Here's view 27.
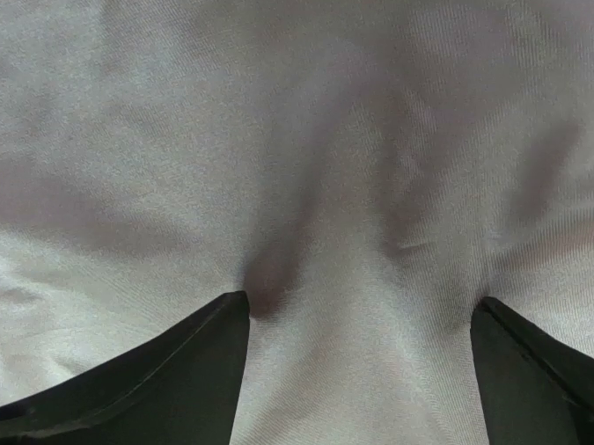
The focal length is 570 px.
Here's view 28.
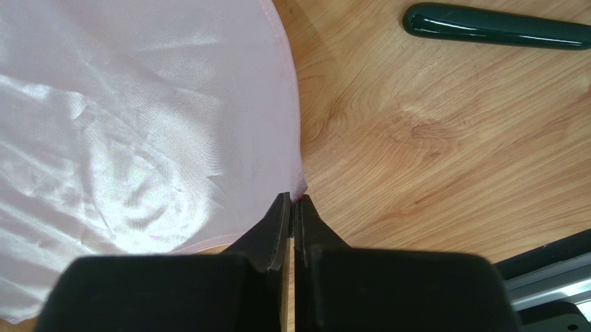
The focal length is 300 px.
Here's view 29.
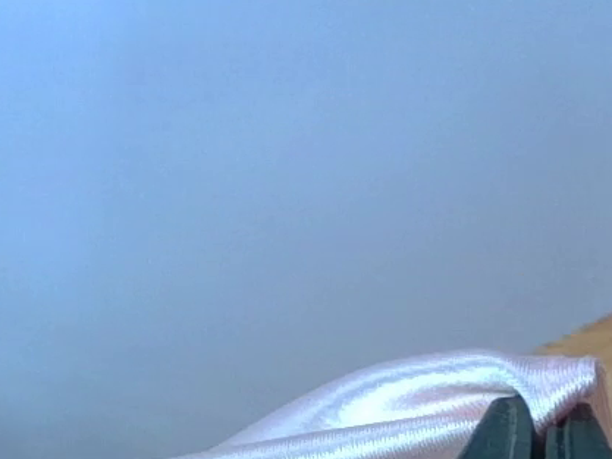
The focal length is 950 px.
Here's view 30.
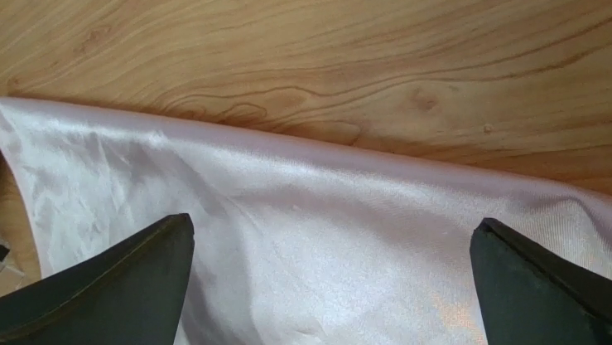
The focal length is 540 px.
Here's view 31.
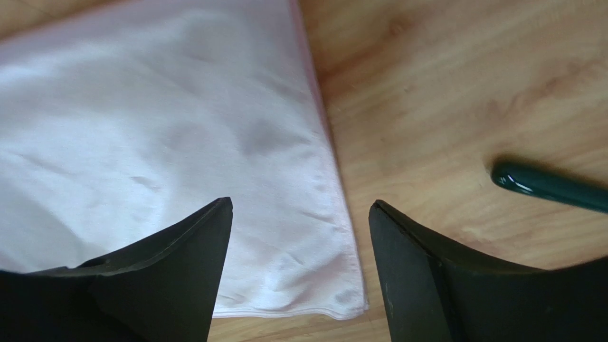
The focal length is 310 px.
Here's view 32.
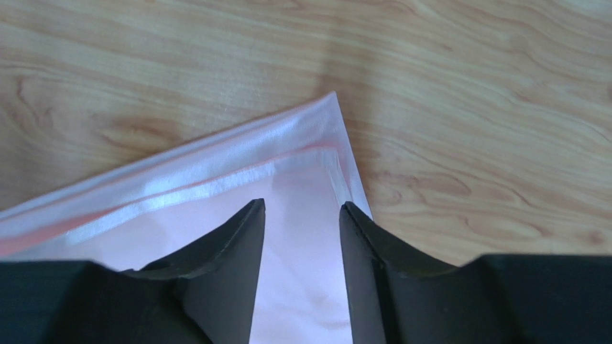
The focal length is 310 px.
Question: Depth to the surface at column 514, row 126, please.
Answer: 15.4 centimeters

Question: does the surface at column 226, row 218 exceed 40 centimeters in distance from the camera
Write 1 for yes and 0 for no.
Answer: 0

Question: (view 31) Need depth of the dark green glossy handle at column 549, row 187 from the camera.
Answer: 14.8 centimeters

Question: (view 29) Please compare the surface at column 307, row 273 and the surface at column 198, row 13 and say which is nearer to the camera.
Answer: The surface at column 198, row 13

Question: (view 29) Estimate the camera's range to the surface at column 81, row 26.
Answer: 67.8 centimeters

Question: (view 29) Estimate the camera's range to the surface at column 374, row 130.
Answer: 72.0 centimeters

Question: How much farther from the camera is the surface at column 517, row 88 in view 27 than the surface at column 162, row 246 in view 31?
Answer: 2.8 centimeters

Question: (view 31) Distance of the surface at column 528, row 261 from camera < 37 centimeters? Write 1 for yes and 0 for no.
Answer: 1

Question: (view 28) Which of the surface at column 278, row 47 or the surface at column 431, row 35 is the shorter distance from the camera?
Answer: The surface at column 431, row 35

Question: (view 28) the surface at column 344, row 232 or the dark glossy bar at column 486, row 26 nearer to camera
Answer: The dark glossy bar at column 486, row 26

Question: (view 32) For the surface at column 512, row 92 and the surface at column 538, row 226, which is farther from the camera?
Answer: The surface at column 538, row 226

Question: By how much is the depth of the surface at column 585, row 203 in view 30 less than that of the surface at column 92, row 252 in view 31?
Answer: 9.0 centimeters

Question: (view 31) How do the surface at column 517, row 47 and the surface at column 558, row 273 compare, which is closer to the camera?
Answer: The surface at column 558, row 273

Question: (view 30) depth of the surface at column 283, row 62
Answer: 22.2 centimeters

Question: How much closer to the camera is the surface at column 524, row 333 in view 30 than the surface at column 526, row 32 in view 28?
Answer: 2.9 centimeters

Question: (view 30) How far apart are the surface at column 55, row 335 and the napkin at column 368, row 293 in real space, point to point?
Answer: 16.1 centimeters

